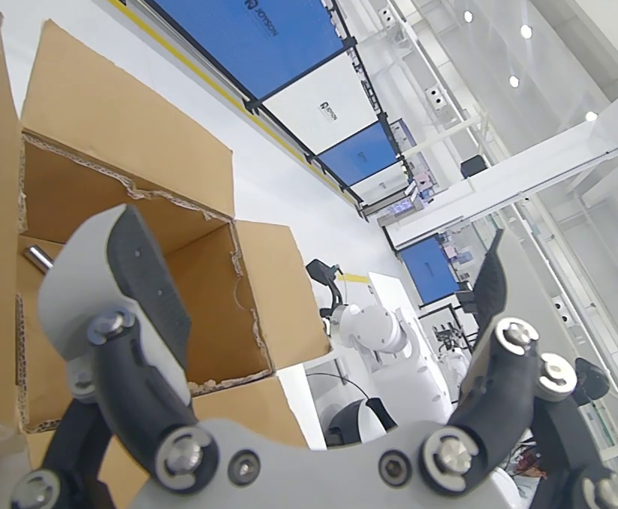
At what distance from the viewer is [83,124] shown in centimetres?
33.4

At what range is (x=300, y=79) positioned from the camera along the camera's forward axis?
3.12m

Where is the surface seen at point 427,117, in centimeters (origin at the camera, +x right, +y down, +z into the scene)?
(260.3, -299.8, 749.3)

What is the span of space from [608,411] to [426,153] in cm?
667.7

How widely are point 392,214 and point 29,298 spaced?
7.40m

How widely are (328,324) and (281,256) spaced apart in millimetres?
179

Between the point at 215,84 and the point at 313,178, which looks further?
the point at 313,178

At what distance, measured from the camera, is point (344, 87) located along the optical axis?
3.43 metres

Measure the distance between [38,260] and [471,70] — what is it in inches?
371.60

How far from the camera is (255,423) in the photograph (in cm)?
40.2

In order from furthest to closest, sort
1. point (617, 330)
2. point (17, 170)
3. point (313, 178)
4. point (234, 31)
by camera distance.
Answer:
point (617, 330), point (313, 178), point (234, 31), point (17, 170)

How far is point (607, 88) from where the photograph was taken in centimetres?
638.3

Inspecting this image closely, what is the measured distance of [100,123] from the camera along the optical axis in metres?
0.35

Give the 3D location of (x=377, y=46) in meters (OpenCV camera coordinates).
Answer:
(1.532, -4.655, 7.513)

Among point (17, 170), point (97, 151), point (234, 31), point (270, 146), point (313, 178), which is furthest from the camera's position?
point (313, 178)

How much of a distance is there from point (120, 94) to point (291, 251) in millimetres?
353

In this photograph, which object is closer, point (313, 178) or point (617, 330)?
point (313, 178)

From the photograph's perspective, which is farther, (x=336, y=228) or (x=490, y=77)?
(x=490, y=77)

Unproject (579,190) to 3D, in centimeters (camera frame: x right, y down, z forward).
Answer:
(616.1, -142.4, 771.8)

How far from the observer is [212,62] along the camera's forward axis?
8.676ft

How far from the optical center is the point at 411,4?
7866 mm

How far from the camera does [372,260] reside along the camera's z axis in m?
5.51

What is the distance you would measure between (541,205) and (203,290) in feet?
30.18
